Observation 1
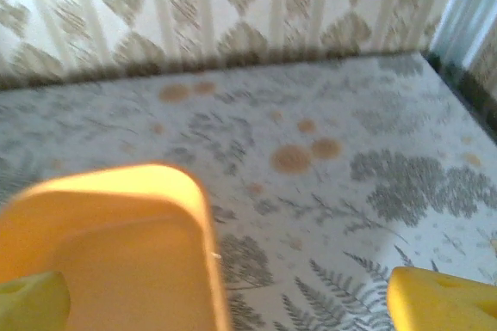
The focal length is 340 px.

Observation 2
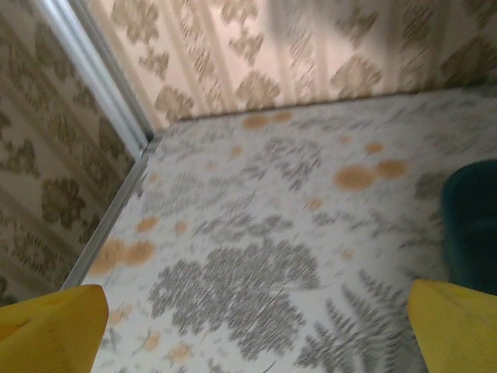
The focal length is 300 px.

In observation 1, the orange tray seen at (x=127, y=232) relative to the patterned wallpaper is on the right.
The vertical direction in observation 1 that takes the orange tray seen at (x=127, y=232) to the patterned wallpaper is up.
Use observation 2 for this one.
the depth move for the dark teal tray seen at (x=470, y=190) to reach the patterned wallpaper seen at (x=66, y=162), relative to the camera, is farther
